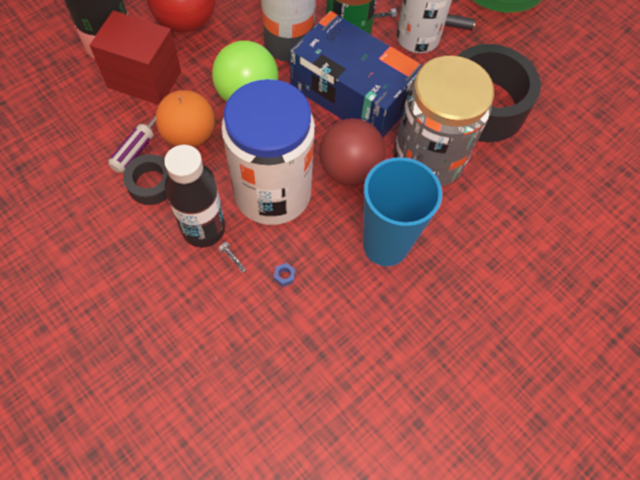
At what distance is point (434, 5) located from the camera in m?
0.67

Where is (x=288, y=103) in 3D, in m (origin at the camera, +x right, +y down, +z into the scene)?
(-0.027, -0.118, 0.532)

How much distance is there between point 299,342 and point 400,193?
17.1 centimetres

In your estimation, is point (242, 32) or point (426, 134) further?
point (242, 32)

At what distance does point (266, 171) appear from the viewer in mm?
537

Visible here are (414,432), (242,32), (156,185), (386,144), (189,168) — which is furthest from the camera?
(242,32)

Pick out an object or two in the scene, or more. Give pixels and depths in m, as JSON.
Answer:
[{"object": "screwdriver", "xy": [132, 146], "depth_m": 0.648}]

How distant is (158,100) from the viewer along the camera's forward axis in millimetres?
688

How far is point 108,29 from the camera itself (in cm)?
65.2

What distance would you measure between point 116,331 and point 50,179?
0.19 metres

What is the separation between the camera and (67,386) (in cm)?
56.0

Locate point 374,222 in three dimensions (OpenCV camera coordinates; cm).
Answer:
(4.8, -1.5, 53.7)

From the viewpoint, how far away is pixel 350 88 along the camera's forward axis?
641mm

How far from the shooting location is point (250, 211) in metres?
0.62

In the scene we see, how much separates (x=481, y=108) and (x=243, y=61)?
9.81 inches

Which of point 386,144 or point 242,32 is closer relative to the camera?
point 386,144

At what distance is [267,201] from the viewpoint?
0.59 metres

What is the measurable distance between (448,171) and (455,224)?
57 millimetres
